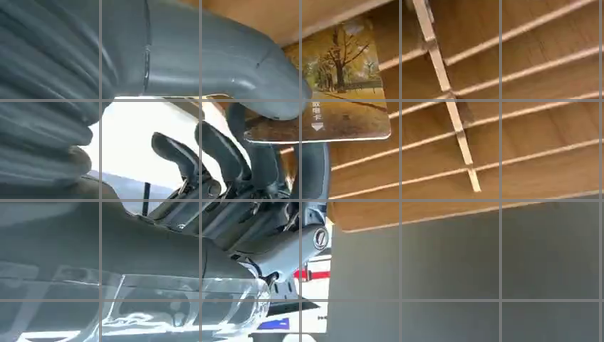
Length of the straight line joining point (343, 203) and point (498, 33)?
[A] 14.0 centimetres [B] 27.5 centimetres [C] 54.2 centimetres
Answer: A
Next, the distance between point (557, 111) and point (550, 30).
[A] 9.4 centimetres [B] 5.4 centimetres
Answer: B
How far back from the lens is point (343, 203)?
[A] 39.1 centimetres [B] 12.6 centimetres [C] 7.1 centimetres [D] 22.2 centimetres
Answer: D
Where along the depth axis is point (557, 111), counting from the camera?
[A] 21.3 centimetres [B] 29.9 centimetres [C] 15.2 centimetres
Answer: C
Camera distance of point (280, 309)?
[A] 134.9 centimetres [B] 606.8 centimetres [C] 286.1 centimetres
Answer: A
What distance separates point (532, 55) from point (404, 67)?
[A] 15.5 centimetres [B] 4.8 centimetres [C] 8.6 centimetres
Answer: B
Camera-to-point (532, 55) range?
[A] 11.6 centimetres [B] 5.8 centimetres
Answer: A
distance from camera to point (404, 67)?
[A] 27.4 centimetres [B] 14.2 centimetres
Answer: B
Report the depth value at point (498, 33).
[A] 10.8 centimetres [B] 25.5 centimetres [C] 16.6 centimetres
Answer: A
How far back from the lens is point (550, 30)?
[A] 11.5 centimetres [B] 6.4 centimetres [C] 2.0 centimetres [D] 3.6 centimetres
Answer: A
